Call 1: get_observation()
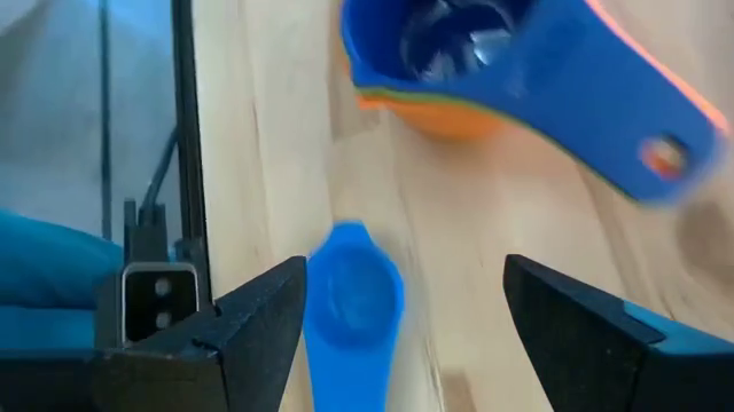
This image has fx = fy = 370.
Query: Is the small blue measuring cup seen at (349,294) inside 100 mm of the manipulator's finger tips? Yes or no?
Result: Yes.
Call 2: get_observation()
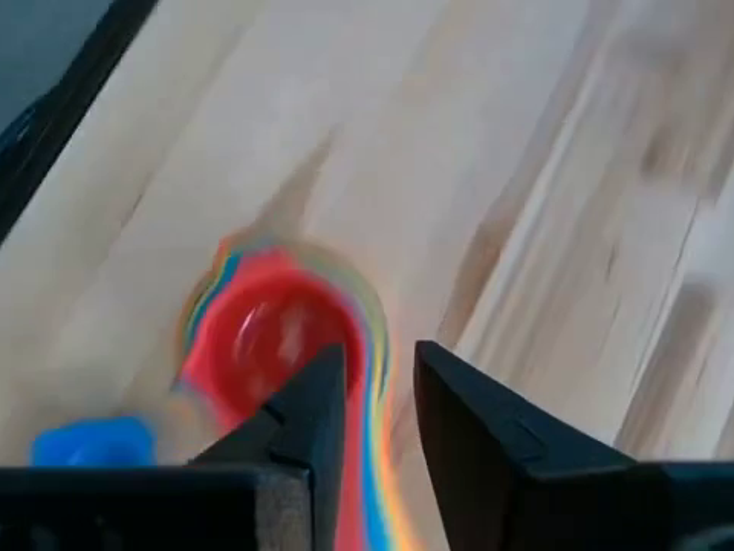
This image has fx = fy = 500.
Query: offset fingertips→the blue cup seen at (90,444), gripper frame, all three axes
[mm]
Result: 124 left / 95 down / 88 forward
